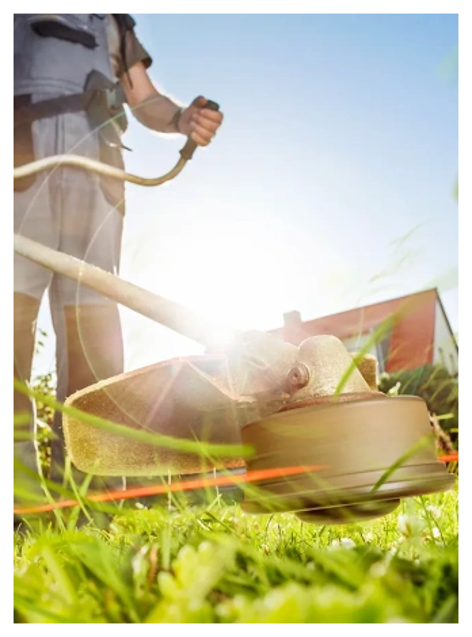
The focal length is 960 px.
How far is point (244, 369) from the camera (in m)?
1.43
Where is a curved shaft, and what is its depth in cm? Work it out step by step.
Pixel: (94, 168)
Endpoints: (14, 168), (178, 174)
Size in pixels = √((178 − 14)² + (174 − 168)²) = 164 px
Physical size ≈ 33.0 cm
Depth = focal length × physical size / size in pixels = 960 × 33.0 / 164 = 193.2 cm
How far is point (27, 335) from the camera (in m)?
2.20
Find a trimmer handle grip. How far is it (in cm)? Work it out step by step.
Pixel: (190, 142)
Endpoints: (183, 159), (210, 100)
Size in pixels = √((210 − 183)² + (159 − 100)²) = 65 px
Physical size ≈ 13.6 cm
Depth = focal length × physical size / size in pixels = 960 × 13.6 / 65 = 200.9 cm
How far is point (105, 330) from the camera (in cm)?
223.0
